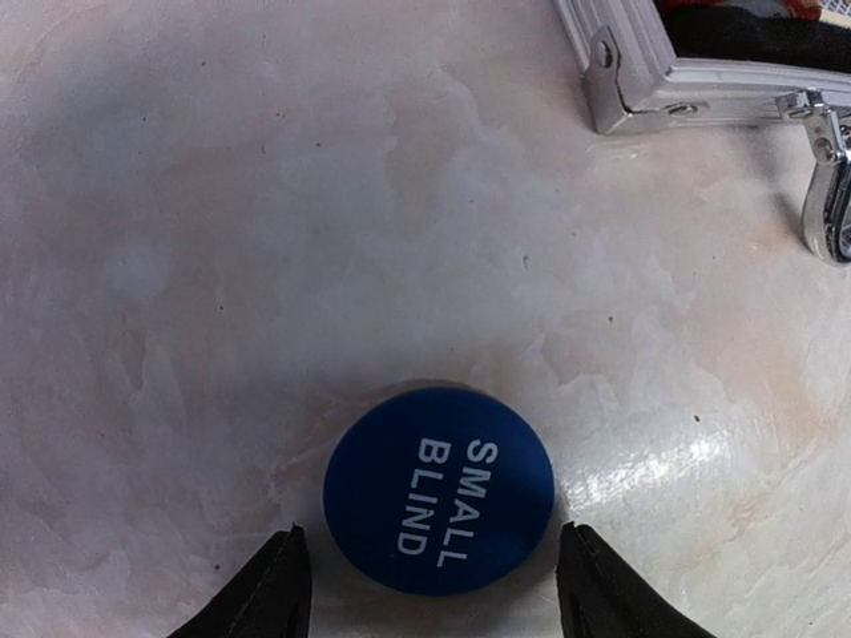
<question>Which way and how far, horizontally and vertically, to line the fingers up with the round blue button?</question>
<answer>0.1 inches right; 0.6 inches up</answer>
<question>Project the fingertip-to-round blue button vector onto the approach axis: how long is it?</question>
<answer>~0.2 inches</answer>
